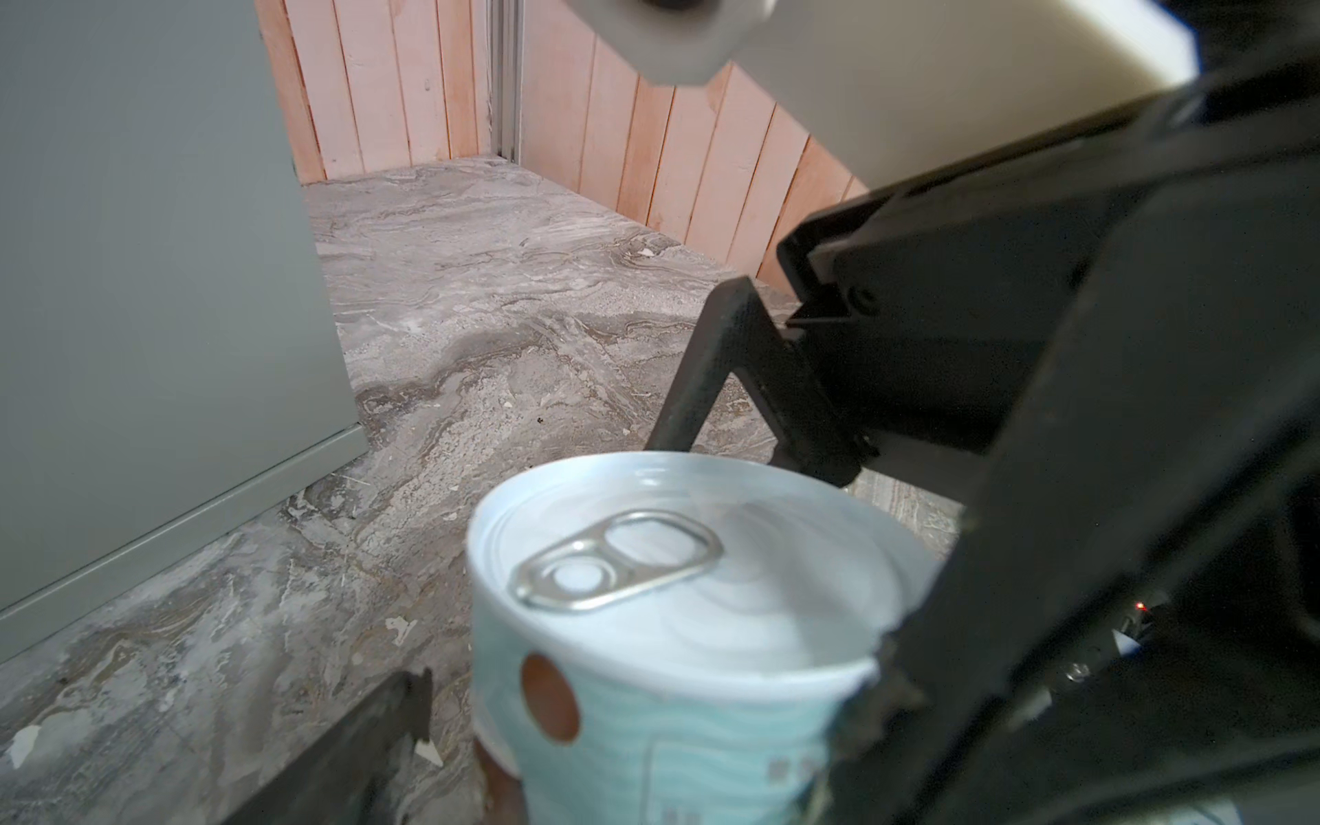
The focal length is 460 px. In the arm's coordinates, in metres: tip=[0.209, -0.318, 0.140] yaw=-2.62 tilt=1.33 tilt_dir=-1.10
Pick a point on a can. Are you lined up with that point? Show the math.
Can: pixel (698, 586)
Spot straight below the gripper: (642, 692)
Gap right in the picture ≈ 0.002 m
Gap up in the picture ≈ 0.000 m
Picture right, in the arm's axes = (cos(yaw), sin(yaw)) = (cos(-2.62), sin(-2.62)) = (-0.867, -0.498)
Picture up, in the arm's axes = (-sin(yaw), cos(yaw)) = (0.498, -0.867)
Move = gap right · picture right + gap up · picture up = 0.002 · (-0.867, -0.498) + 0.000 · (0.498, -0.867) = (-0.002, -0.001) m
Goal = tip + move = (0.209, -0.318) + (-0.002, -0.001) = (0.207, -0.319) m
Length of the move = √((-0.002)² + (-0.001)²) = 0.002 m
Lined up (within 0.02 m)? 0.002 < 0.02, so yes
